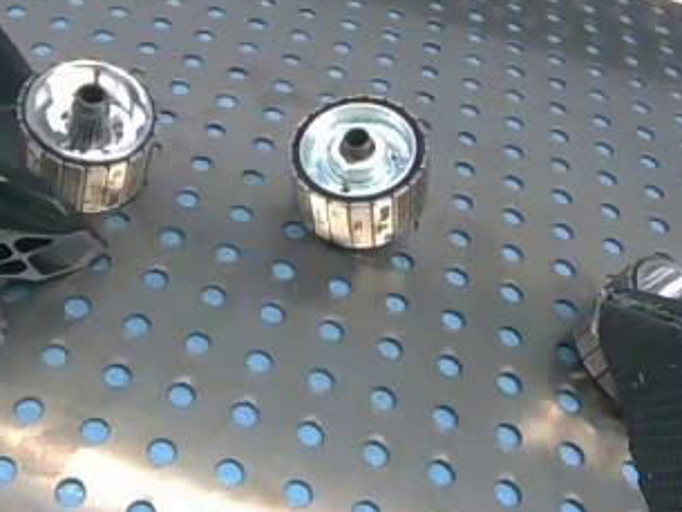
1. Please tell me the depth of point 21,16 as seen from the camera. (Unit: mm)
around 278 millimetres
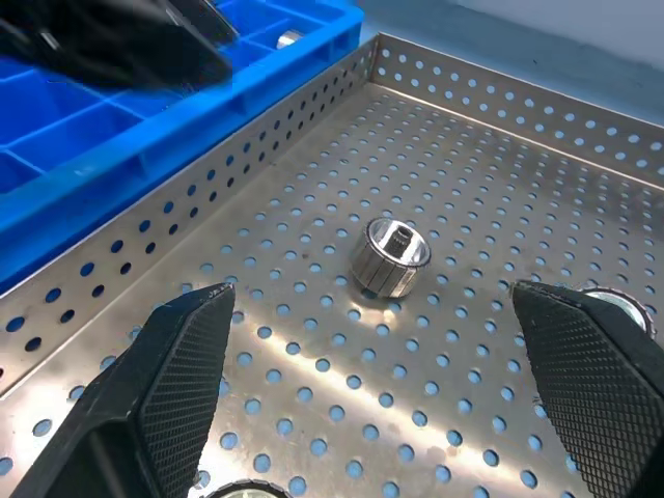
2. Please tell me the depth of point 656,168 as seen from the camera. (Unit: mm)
around 316 millimetres
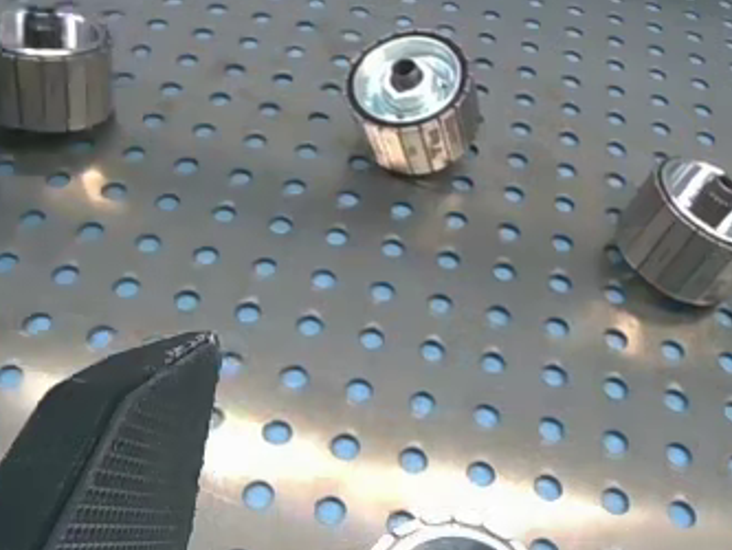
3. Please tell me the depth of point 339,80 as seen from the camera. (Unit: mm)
around 277 millimetres
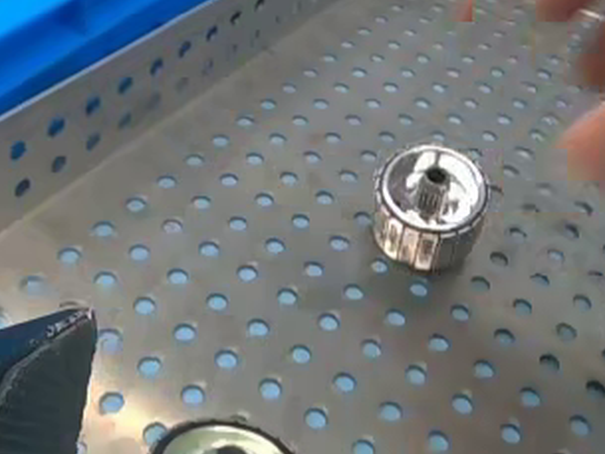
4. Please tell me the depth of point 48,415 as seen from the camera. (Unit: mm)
around 82 millimetres
